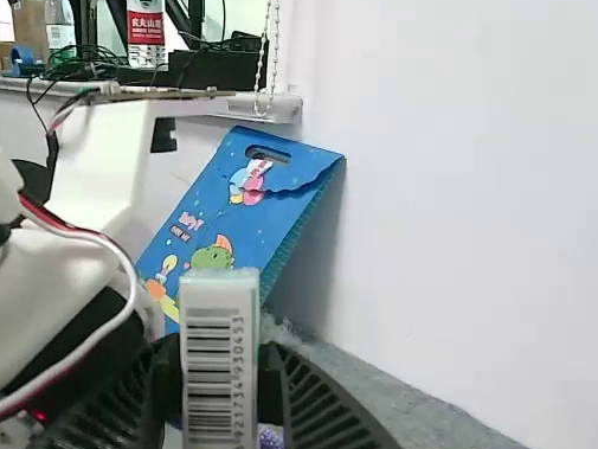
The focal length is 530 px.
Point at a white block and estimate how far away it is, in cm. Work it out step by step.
Position in the image: (218, 436)
Endpoints: (183, 401), (257, 399)
Span in pixels = √((257 − 183)² + (401 − 399)²) = 74 px
Physical span ≈ 1.7 cm
Distance from the camera = focal length × physical span ÷ span in pixels = 530 × 1.7 ÷ 74 = 12.2 cm
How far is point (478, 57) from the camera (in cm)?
43.9
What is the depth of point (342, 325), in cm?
59.9
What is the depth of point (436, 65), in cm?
46.7
